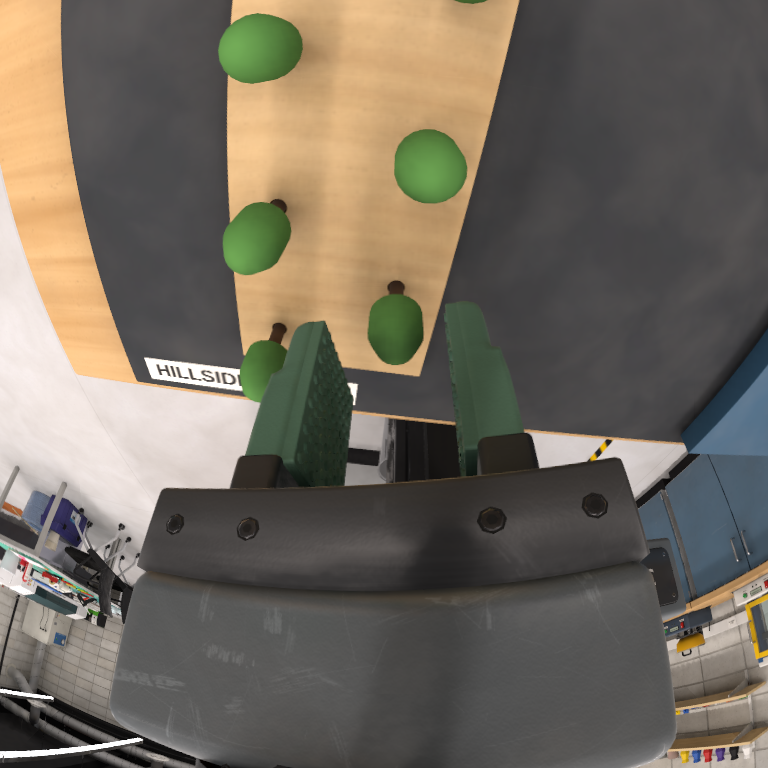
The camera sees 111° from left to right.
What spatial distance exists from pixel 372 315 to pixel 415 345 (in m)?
0.019

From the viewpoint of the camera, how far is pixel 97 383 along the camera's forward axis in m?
1.534

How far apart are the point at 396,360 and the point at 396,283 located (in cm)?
4.2

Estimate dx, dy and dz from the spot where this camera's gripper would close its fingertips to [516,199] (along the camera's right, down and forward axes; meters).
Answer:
(0.049, -0.063, 0.007)

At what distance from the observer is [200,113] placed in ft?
0.370

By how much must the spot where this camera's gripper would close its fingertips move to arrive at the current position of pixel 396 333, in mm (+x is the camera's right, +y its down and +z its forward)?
(1, -7, -2)

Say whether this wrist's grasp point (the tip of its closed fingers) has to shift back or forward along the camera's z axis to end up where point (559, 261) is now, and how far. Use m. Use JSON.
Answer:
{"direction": "forward", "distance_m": 0.025}

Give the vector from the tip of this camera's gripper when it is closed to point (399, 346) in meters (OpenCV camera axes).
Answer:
(0.002, -0.003, -0.001)

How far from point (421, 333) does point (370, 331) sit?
1.8cm

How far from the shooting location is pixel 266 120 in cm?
11.0

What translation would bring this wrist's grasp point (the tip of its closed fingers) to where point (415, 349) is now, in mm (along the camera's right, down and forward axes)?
(7, -2, 3)

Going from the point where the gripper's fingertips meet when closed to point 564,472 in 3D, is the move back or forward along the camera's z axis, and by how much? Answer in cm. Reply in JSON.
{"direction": "back", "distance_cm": 6.9}

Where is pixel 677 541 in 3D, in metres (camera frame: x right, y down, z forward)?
(1.678, 0.901, 1.698)

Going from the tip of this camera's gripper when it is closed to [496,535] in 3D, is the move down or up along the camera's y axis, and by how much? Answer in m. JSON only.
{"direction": "down", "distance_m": 0.033}

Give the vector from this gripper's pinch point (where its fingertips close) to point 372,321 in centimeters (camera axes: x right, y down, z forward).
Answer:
(-0.7, -1.2, 0.5)

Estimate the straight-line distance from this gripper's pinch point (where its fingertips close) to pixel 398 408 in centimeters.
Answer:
10.3

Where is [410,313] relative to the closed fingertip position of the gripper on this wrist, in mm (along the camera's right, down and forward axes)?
(6, -15, 3)

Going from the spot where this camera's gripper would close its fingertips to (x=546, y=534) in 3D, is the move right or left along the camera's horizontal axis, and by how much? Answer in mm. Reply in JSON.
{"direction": "right", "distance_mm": 22}

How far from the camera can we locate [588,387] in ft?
0.698

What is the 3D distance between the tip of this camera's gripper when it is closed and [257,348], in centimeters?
6.0
